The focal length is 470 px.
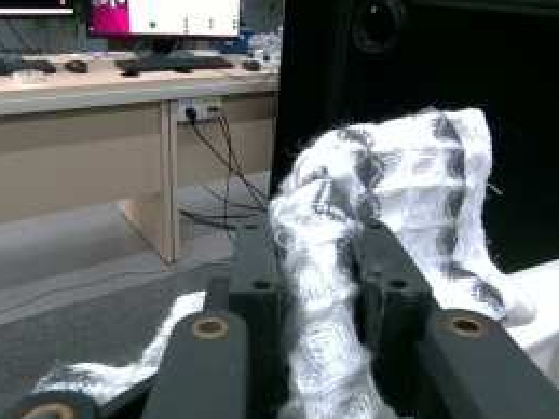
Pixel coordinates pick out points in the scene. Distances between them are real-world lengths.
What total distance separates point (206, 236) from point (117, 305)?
1.879 ft

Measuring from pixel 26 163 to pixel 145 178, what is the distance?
0.394 m

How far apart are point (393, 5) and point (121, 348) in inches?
50.25

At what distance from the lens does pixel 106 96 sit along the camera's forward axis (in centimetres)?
143.5

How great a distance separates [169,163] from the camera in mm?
1684

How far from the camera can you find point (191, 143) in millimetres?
1704

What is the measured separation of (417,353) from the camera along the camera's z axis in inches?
3.03

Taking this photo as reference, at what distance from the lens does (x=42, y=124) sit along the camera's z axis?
1.377m

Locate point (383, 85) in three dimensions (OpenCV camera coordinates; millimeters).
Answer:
(310, -372, 1417)

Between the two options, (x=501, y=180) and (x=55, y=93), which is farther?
(x=55, y=93)

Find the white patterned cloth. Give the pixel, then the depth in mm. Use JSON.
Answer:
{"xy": [398, 191], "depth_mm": 117}

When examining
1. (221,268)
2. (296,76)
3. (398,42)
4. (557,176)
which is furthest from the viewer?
(221,268)

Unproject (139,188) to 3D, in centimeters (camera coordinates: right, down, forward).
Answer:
(-50.6, -7.4, 167.5)

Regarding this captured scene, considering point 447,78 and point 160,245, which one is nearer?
point 447,78

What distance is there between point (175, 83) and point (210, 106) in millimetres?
155

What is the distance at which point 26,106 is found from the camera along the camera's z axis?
131.3cm

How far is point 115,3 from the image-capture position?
170.8 centimetres

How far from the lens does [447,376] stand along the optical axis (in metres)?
0.064
